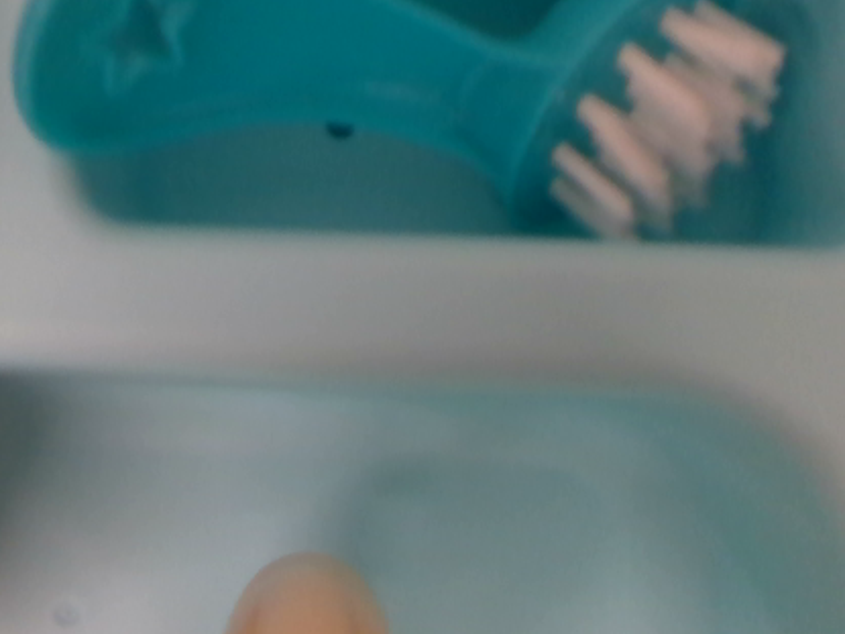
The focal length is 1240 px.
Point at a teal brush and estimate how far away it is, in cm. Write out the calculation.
Pixel: (165, 33)
Edges: (17, 63), (774, 94)
Apparent span = sqrt((774 - 17)^2 + (94 - 63)^2) = 758 px
True span ≈ 9.2 cm
Depth = focal length * true span / apparent span = 1240 * 9.2 / 758 = 15.1 cm
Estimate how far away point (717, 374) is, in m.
0.14
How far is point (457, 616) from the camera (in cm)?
20.5
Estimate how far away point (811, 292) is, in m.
0.14
